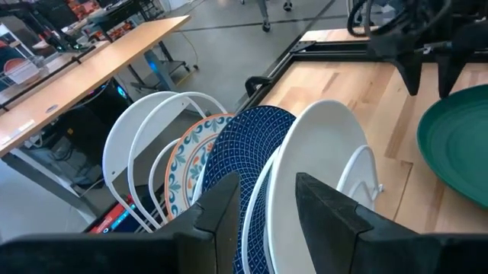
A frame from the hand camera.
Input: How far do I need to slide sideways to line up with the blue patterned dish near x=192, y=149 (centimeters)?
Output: left: 8 cm
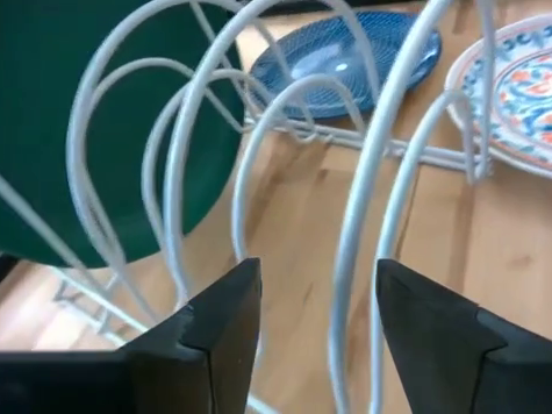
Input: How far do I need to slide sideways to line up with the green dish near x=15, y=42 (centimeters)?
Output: left: 17 cm
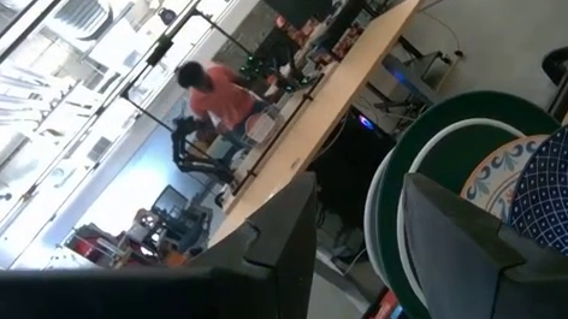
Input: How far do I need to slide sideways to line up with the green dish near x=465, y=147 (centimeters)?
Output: right: 12 cm
